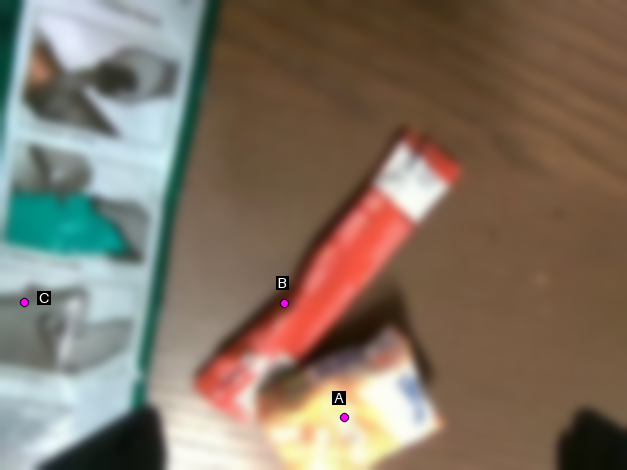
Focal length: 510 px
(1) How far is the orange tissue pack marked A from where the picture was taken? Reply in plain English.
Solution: Measured from the camera, the orange tissue pack marked A is 0.210m away.
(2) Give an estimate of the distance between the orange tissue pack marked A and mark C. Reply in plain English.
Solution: As the crow flies, the orange tissue pack marked A to mark C is 0.133m.
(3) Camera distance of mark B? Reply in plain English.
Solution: Mark B sits 0.230m from the camera.
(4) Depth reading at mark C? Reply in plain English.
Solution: The distance between the lens and mark C is 0.204m.
